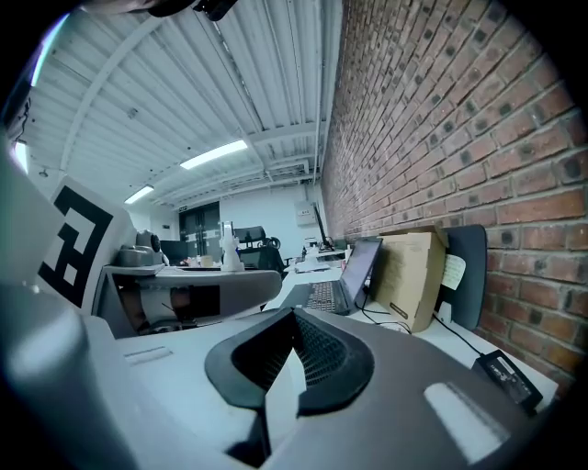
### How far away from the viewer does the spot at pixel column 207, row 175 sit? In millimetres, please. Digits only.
2608

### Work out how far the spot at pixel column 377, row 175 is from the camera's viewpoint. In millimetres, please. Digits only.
750

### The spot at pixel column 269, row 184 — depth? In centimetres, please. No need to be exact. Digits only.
316

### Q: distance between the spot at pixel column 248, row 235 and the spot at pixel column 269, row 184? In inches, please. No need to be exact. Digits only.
88

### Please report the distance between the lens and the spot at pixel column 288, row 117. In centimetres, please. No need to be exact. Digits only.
166

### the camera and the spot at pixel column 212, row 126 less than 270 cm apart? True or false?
True.

